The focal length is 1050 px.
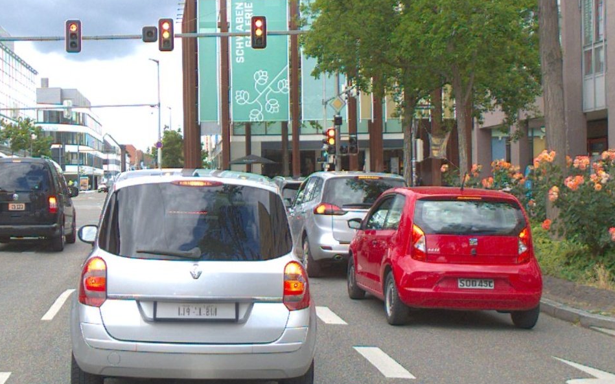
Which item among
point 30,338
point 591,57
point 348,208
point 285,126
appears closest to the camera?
point 30,338

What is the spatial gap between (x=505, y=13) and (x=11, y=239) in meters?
10.8

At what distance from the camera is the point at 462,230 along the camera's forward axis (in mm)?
11276

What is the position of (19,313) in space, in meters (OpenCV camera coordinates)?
(-3.19, 1.29, 11.37)

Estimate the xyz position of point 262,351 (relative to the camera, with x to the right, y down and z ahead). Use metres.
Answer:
(-0.29, 0.96, 6.63)

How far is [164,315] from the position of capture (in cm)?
668

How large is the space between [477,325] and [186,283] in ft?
18.5

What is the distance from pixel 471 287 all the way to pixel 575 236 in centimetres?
454

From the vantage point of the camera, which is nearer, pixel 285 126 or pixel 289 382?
pixel 289 382

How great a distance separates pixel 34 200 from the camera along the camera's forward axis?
20272 mm

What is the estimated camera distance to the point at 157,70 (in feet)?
212

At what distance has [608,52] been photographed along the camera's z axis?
1238 inches

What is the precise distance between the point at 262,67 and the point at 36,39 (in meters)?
31.8

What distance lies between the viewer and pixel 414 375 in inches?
337

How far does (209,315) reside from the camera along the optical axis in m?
6.69

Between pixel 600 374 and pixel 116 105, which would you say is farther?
pixel 116 105

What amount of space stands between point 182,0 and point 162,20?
3582cm

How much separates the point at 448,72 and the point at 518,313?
1470 centimetres

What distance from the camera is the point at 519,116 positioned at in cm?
3180

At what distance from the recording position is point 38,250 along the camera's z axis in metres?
21.1

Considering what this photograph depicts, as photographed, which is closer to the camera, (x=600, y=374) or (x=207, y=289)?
(x=207, y=289)

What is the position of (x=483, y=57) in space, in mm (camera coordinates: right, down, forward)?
(4259, -3134, 26043)

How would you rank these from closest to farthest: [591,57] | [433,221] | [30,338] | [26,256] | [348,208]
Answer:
[30,338] < [433,221] < [348,208] < [26,256] < [591,57]
